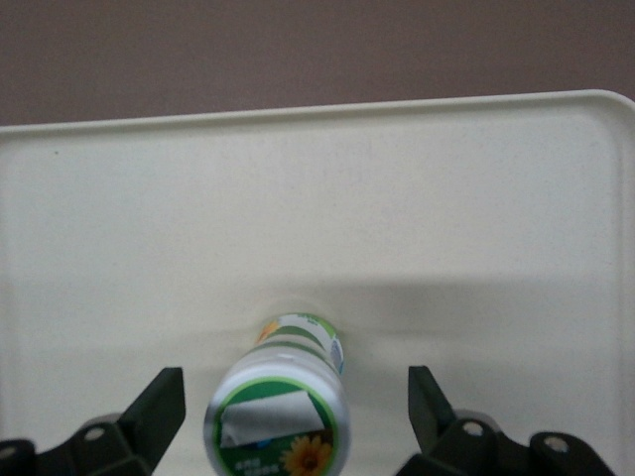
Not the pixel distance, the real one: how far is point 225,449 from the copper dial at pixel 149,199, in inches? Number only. No copper dial in this image.
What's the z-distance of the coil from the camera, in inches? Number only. Not in this picture.
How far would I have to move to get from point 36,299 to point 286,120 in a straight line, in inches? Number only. 7.3
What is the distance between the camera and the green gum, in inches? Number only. 5.0
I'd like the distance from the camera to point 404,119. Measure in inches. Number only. 8.4
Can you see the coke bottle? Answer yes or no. No.
